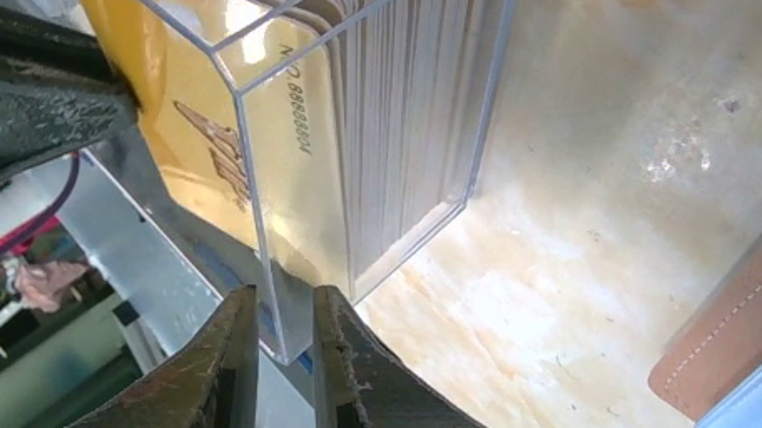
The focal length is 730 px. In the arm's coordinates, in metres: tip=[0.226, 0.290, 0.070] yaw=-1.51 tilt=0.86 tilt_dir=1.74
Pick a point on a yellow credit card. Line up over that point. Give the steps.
Yellow credit card: pixel (198, 141)
Spot straight below the gripper: (370, 233)
Offset right in the picture ~ -0.027 m
Offset up in the picture ~ 0.025 m
Picture right, in the arm's axes = (cos(yaw), sin(yaw)) = (cos(-1.51), sin(-1.51)) = (0.061, -0.998)
Picture up, in the arm's axes = (-sin(yaw), cos(yaw)) = (0.998, 0.061)
Move = offset right * picture right + offset up * picture up = -0.027 * (0.061, -0.998) + 0.025 * (0.998, 0.061) = (0.023, 0.028) m
Goal = tip + move = (0.226, 0.290) + (0.023, 0.028) = (0.249, 0.318) m
Length of the move = sqrt(0.023**2 + 0.028**2) = 0.036 m
Lined up before moving (within 0.02 m)? 0.036 >= 0.02, so no
